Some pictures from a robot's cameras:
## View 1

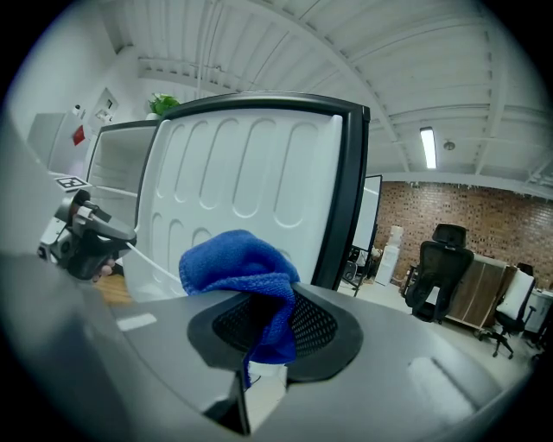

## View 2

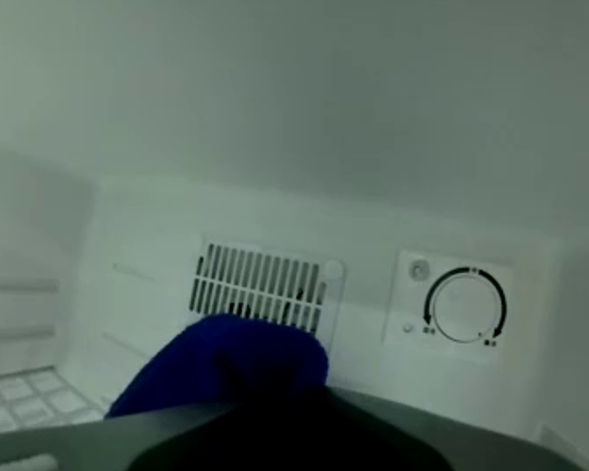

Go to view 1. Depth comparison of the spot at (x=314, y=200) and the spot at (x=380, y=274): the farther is the spot at (x=380, y=274).
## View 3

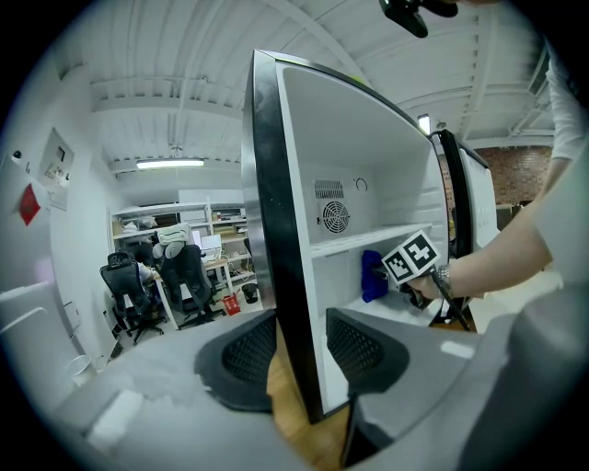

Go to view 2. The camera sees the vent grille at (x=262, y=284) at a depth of 15.4 centimeters.
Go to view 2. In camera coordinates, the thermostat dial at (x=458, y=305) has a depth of 12.0 centimeters.
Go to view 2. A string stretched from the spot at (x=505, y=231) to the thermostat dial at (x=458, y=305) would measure 4.6 centimeters.
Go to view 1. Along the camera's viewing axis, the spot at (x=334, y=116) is 14.2 centimeters out.
